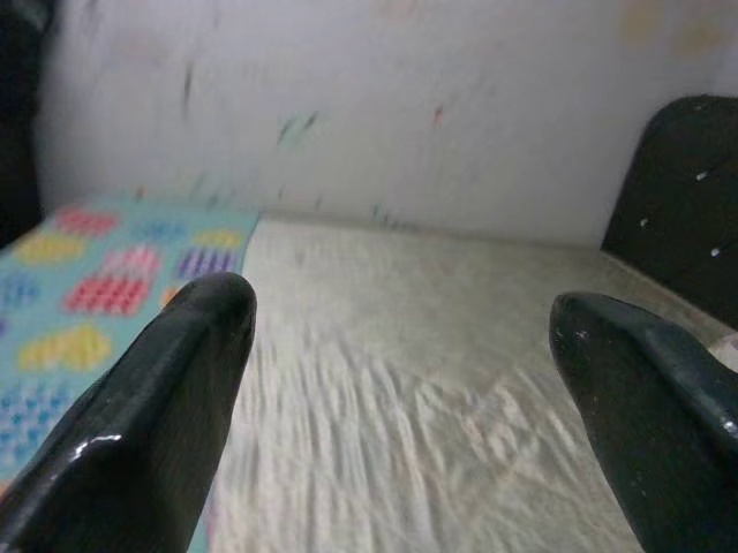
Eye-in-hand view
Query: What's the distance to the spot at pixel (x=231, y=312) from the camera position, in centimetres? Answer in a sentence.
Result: The depth of the spot at pixel (x=231, y=312) is 8.7 centimetres.
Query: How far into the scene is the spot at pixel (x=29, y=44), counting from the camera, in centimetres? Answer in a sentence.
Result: The camera is separated from the spot at pixel (x=29, y=44) by 102.1 centimetres.
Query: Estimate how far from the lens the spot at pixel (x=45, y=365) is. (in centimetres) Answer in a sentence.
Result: The camera sees the spot at pixel (x=45, y=365) at a depth of 65.6 centimetres.
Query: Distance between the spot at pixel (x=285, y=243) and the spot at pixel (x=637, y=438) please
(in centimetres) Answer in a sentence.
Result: The Euclidean distance from the spot at pixel (x=285, y=243) to the spot at pixel (x=637, y=438) measures 116.4 centimetres.
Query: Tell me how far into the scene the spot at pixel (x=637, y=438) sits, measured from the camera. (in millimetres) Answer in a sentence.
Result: The depth of the spot at pixel (x=637, y=438) is 73 millimetres.
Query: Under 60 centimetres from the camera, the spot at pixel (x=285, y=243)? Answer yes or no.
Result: No
